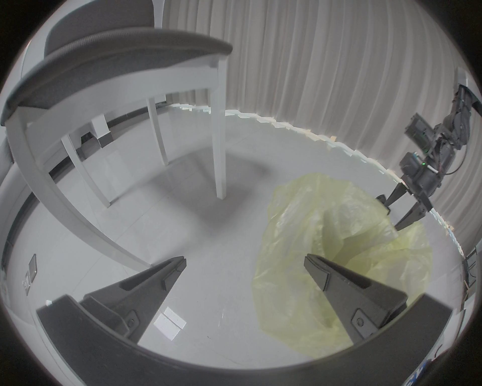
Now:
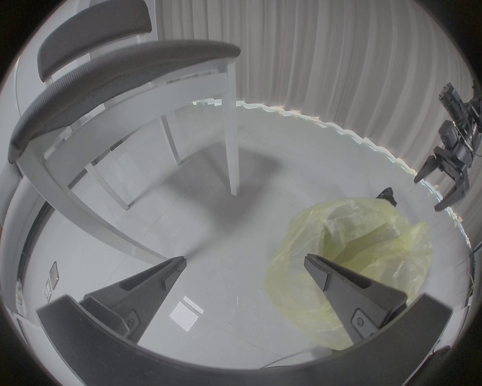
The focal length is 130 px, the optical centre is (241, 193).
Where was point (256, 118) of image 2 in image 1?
[248, 126]
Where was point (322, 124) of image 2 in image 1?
[314, 136]
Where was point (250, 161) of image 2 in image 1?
[239, 167]
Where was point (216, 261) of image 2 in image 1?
[195, 267]
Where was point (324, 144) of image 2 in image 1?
[314, 155]
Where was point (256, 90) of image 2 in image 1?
[251, 100]
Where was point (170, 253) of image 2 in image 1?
[147, 255]
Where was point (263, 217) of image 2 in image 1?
[249, 222]
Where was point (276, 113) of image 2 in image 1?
[269, 124]
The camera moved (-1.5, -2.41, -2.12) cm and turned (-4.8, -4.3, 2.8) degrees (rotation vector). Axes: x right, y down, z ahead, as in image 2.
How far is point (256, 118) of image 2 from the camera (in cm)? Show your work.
Match in image 1: (248, 126)
Lens distortion: too large to triangulate
Depth by eye: about 100.7 cm
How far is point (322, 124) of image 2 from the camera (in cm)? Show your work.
Match in image 1: (314, 136)
Lens distortion: too large to triangulate
Depth by eye: about 98.8 cm
